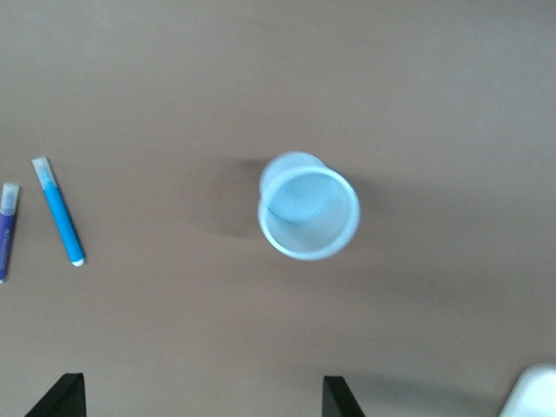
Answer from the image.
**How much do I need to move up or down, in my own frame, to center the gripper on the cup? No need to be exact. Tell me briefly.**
It's 6 cm up.

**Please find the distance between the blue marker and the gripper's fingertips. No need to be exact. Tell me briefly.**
Around 37 cm to the blue marker.

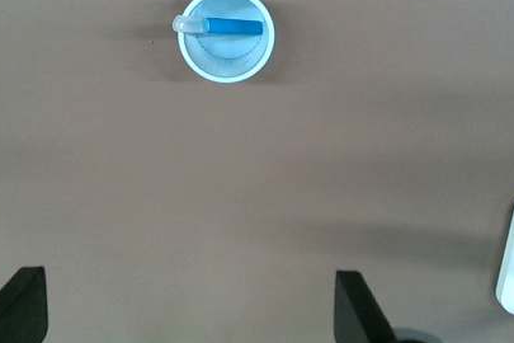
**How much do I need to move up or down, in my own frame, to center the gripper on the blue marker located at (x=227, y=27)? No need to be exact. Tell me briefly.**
It's 10 cm up.

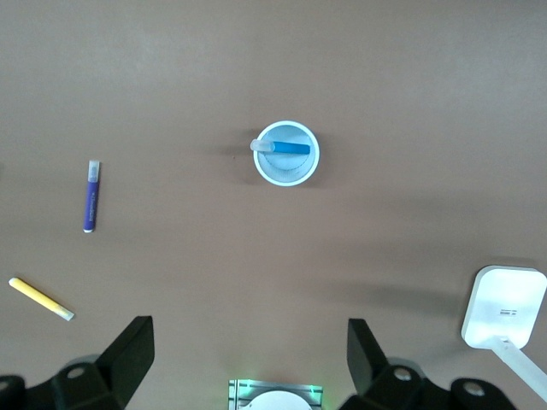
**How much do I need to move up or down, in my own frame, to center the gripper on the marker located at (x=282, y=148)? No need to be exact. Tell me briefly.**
It's 11 cm up.

